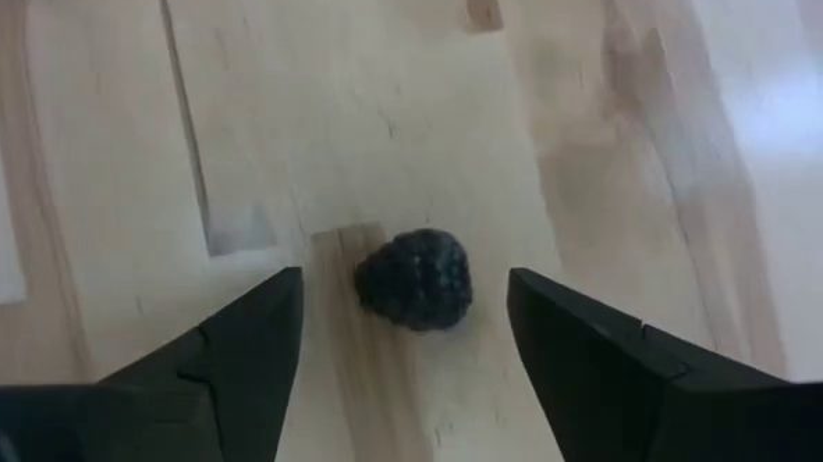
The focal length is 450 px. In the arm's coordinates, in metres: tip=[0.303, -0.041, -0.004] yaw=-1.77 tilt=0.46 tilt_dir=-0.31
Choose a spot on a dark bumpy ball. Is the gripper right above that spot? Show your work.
Dark bumpy ball: at (412, 279)
Where the gripper would land: (419, 287)
Offset right in the image: about -0.001 m
Offset up in the image: about 0.002 m
Image right, in the arm's axes = (cos(yaw), sin(yaw)) = (cos(-1.77), sin(-1.77)) = (-0.198, -0.980)
Image up, in the arm's axes = (-sin(yaw), cos(yaw)) = (0.980, -0.198)
Move = offset right * image right + offset up * image up = -0.001 * (-0.198, -0.980) + 0.002 * (0.980, -0.198) = (0.002, 0.001) m
New position = tip + move = (0.303, -0.041) + (0.002, 0.001) = (0.305, -0.040) m
Length of the move = sqrt(0.002^2 + 0.001^2) = 0.002 m
Lined up (within 0.02 m)? 0.002 < 0.02, so yes
